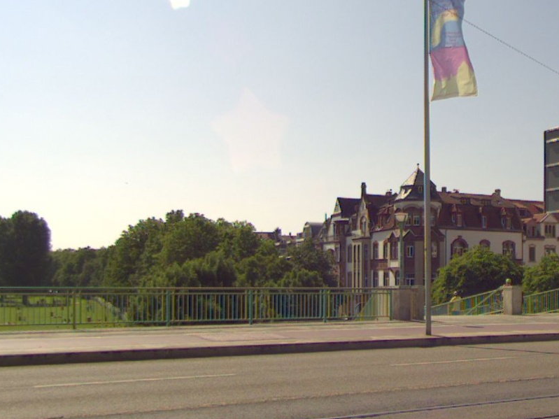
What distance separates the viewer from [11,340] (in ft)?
47.9

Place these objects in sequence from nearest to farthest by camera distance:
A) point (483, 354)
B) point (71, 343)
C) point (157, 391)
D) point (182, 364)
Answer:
point (157, 391) → point (182, 364) → point (483, 354) → point (71, 343)

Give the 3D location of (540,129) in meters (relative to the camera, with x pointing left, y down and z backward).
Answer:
(-8.47, -2.54, -21.76)

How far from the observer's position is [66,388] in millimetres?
9321

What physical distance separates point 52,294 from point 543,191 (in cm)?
1483

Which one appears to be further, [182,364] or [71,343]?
[71,343]

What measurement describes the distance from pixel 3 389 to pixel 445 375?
6142 mm

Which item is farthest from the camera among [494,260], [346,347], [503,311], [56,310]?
[494,260]

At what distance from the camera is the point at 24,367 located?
12.0m

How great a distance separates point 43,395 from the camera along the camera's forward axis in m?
8.78

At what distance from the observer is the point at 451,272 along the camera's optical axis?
6682cm

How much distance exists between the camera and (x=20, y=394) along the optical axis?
347 inches

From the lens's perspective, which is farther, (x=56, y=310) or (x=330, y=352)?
(x=56, y=310)

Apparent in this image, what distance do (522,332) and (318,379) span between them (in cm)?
1019

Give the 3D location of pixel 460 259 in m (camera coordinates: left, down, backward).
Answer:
(-17.66, 4.60, -65.62)

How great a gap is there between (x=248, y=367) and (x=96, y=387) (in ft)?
8.37

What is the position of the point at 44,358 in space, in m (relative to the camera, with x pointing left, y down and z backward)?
(4.32, 2.69, -13.34)

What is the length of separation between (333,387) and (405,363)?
10.2ft

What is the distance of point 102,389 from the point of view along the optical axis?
937cm

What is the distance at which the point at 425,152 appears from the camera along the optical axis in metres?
18.0

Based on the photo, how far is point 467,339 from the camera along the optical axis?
16739 mm

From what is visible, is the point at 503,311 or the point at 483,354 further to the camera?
the point at 503,311

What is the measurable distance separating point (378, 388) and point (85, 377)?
14.8ft
